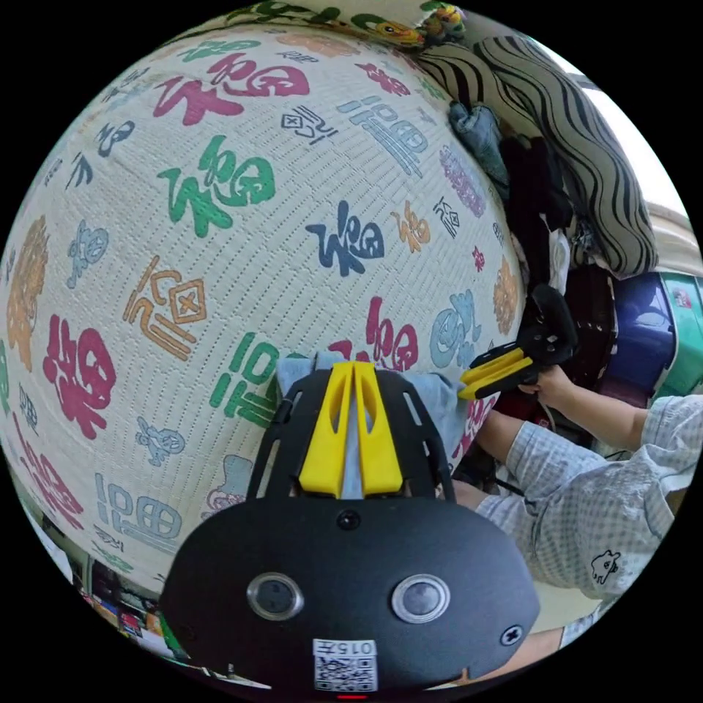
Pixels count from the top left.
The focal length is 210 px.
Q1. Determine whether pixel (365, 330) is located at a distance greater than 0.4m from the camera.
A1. Nope.

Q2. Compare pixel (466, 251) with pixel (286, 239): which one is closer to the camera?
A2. Pixel (286, 239).

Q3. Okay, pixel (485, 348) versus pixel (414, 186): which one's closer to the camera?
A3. Pixel (414, 186).

